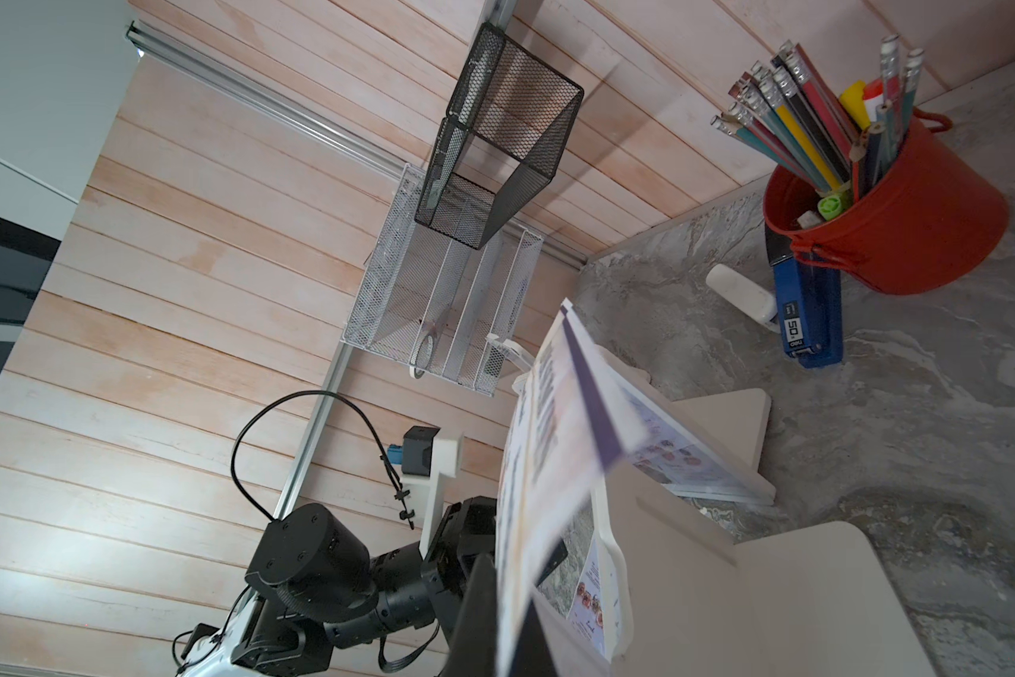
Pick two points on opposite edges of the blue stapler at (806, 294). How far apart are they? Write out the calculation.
Real span ≈ 5.9 cm
Endpoints: (775, 299), (841, 289)
Span in the image = √((841 − 775)² + (299 − 289)²) = 67 px
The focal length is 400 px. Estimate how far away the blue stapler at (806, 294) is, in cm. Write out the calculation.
Distance from the camera = focal length × real span ÷ span in the image = 400 × 5.9 ÷ 67 = 35.2 cm
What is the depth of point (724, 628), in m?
0.281
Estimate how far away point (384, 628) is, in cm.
32.0
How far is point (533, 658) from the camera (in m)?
0.064
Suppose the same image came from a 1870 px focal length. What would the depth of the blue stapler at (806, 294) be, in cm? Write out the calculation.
Distance from the camera = focal length × real span ÷ span in the image = 1870 × 5.9 ÷ 67 = 164.7 cm
